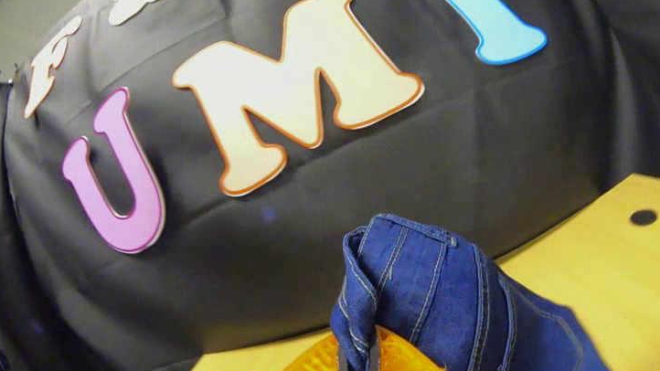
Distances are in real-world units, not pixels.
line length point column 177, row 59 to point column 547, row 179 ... 27.5 inches
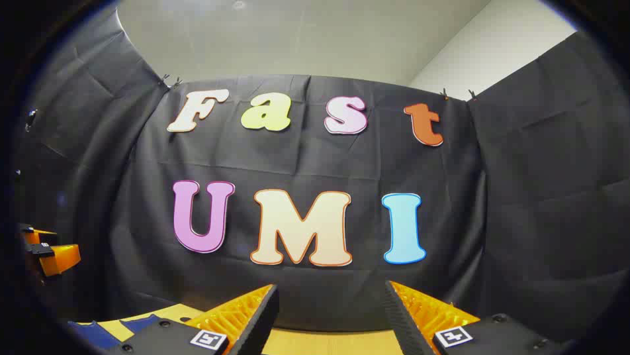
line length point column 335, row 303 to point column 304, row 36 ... 82.9 inches
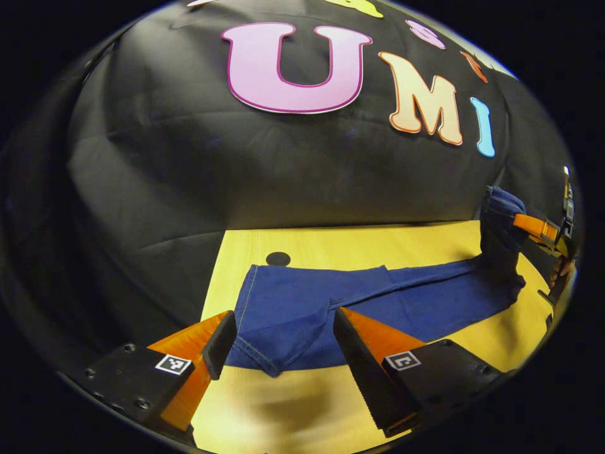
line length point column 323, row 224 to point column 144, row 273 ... 11.4 inches
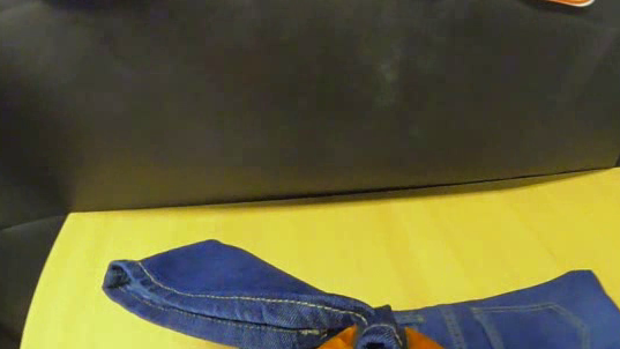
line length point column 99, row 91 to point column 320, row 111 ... 9.8 inches
